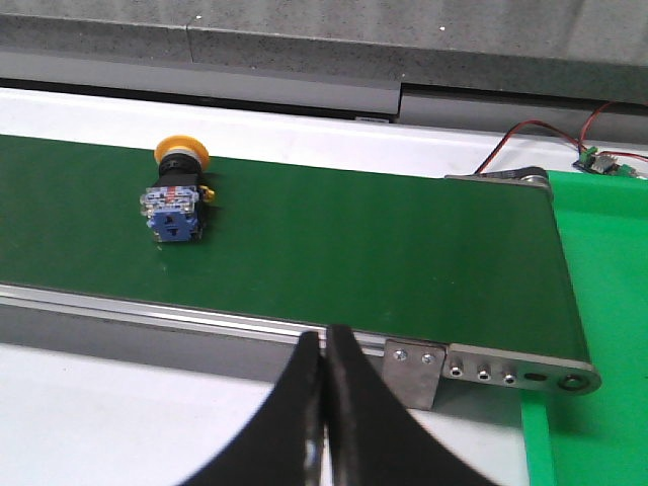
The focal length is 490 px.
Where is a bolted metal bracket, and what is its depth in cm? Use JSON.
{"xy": [412, 363], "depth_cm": 29.1}
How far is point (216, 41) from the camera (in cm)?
49.5
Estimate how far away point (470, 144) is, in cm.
50.7
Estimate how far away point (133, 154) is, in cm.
40.4
